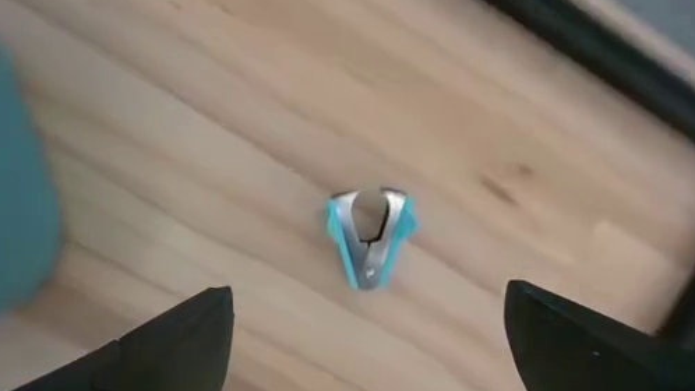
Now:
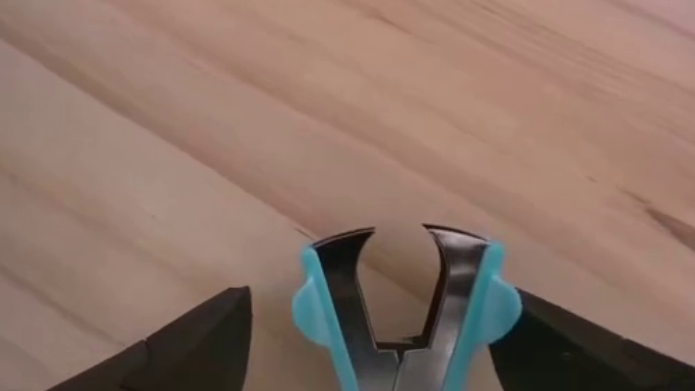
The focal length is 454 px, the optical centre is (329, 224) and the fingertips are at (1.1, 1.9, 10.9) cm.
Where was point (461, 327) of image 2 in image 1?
[394, 232]
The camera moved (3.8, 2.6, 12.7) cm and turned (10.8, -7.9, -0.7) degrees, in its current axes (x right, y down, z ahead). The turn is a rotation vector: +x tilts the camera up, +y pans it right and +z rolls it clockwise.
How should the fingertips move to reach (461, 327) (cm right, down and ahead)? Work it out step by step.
In image 1: (394, 232)
Lens distortion: small
Without the rotation = (394, 232) rotated by (-10.8, 7.9, 0.7) degrees = (461, 322)
Disparity in y = 322 - 327 = -5 px, too small to triangulate
Depth by eye: about 9.8 cm
Right of the camera = (x - centre x) * depth / focal length = (461 - 329) * 9.8 / 454 = 2.8 cm
Down from the camera = (y - centre y) * depth / focal length = (327 - 224) * 9.8 / 454 = 2.2 cm
Offset = (right, down, depth) - fingertips = (2.8, 2.2, 9.8) - (1.1, 1.9, 10.9) = (1.7, 0.3, -1.1) cm
Would closing now pinch that exact spot? yes
